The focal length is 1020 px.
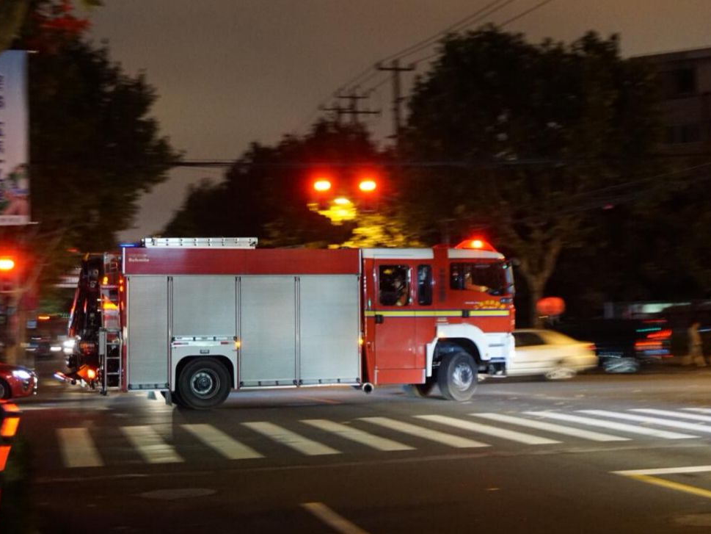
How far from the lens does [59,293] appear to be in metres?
48.2

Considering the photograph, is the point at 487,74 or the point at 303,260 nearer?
the point at 303,260

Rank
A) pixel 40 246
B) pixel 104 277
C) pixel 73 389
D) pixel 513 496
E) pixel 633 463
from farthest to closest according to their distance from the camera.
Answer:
pixel 40 246 > pixel 73 389 > pixel 104 277 > pixel 633 463 > pixel 513 496

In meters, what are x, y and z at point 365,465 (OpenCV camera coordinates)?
(0.13, 2.47, 12.79)

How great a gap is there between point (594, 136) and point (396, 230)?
690 centimetres

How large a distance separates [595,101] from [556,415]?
16356 mm

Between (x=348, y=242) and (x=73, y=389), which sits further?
(x=348, y=242)

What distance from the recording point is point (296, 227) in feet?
129

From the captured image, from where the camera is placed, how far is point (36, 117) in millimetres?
26403

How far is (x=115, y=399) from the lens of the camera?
22.9m

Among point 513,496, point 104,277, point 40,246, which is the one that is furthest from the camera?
point 40,246

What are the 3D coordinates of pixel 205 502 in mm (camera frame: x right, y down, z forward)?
(-1534, 2401, 10436)

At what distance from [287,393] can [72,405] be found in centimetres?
516

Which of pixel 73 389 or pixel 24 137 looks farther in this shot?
pixel 73 389

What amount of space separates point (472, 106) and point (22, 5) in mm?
25741

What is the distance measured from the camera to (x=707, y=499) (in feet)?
33.5

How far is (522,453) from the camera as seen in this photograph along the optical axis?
13553mm

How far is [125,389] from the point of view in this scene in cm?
1911

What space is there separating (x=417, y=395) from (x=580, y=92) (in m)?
14.7

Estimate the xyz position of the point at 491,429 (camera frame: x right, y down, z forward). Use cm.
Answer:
(214, 255, 1614)

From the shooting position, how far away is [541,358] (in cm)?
2659

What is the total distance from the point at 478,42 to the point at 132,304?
18779mm

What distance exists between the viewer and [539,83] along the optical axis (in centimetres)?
3294
